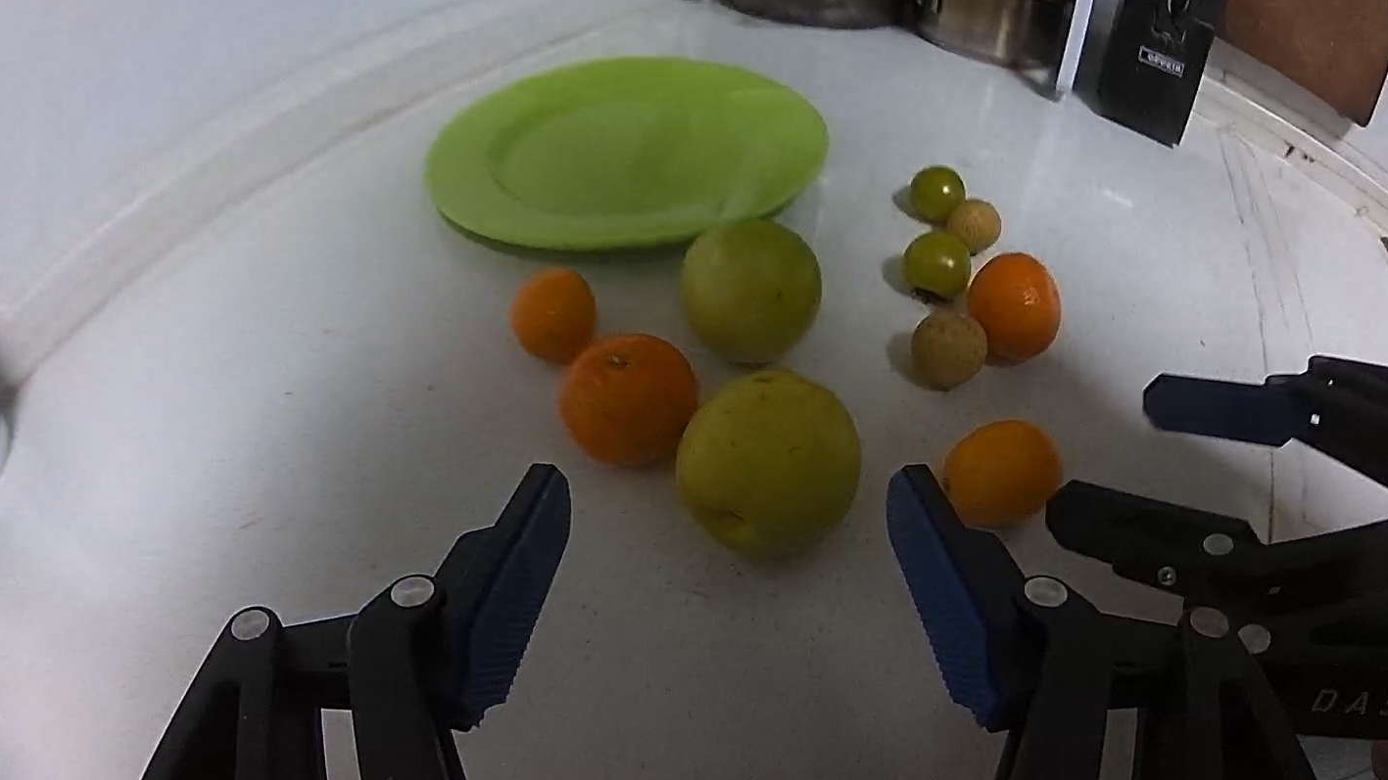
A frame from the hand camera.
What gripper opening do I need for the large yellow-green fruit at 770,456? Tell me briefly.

4.8 cm or so.

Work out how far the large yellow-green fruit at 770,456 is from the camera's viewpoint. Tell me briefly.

Around 14.1 cm.

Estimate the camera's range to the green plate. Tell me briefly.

That's 32.5 cm.

